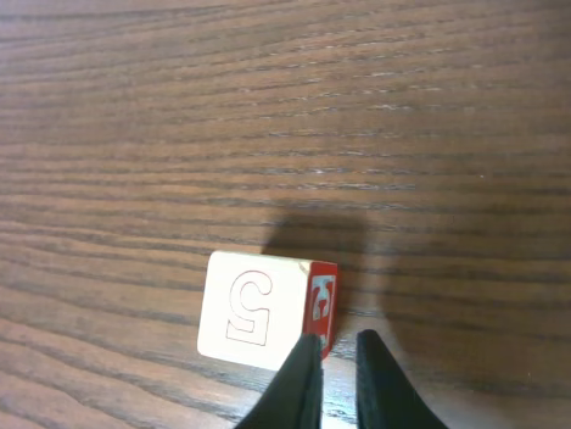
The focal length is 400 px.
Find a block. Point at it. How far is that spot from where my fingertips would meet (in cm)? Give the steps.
Where the fingertips would meet: at (332, 362), depth ≈ 9.5 cm
Block: at (270, 293), depth ≈ 10.4 cm
Forward = object depth − fingertip depth = 10.4 − 9.5 = 0.9 cm
Right of the fingertips ≈ -1.6 cm
Down from the fingertips ≈ -1.5 cm
Distance = √(forward² + right² + down²) = √(0.9² + (-1.6)² + (-1.5)²) = 2.4 cm
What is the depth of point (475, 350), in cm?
11.6
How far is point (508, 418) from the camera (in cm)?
11.1
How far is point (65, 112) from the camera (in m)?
0.179
